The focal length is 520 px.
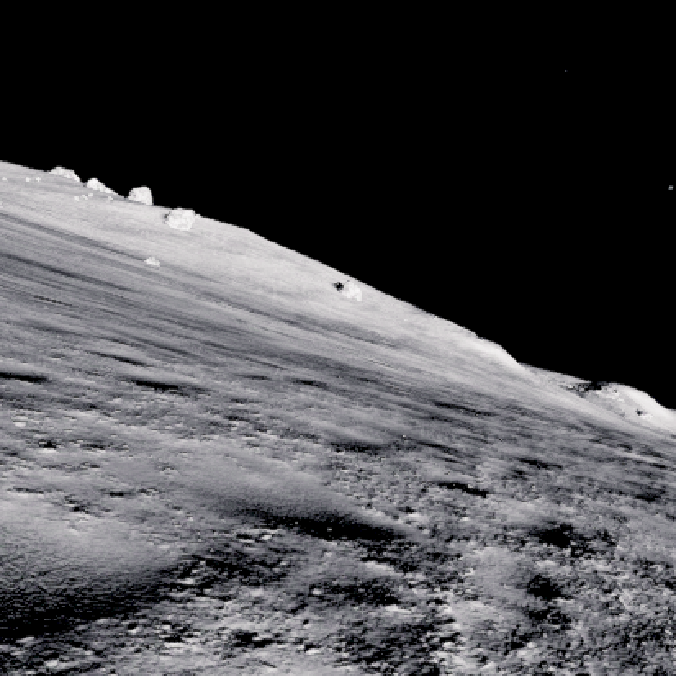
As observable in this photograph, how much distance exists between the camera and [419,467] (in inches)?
213

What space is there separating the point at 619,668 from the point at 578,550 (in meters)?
1.91

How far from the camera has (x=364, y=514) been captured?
346 cm

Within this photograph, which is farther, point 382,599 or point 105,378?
point 105,378

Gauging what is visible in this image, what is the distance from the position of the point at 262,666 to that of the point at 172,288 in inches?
1028

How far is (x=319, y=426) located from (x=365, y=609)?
3.75 m

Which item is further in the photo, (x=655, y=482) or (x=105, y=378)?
(x=655, y=482)

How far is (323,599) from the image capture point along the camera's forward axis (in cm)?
221

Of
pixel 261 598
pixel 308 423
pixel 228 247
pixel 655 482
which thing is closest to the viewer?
pixel 261 598

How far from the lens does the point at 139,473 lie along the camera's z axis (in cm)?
307

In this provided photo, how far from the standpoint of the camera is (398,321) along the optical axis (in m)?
73.6

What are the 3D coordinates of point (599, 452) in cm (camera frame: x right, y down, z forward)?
(751, 330, 1400)

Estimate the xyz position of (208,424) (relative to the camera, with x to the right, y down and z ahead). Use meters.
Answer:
(-1.09, 0.77, 4.61)

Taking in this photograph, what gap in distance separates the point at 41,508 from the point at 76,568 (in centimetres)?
51

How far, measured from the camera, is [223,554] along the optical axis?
2389 millimetres

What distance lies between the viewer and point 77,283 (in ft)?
48.1

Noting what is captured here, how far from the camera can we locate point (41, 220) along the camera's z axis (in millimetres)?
51491

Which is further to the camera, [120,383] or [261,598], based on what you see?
[120,383]

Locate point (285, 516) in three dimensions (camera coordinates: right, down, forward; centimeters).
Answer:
(-30, 106, 304)

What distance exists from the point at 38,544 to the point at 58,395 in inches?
90.0

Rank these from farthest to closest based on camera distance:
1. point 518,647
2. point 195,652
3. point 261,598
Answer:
1. point 518,647
2. point 261,598
3. point 195,652

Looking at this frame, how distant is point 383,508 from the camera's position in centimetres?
372

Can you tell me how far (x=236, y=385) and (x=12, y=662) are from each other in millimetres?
5484
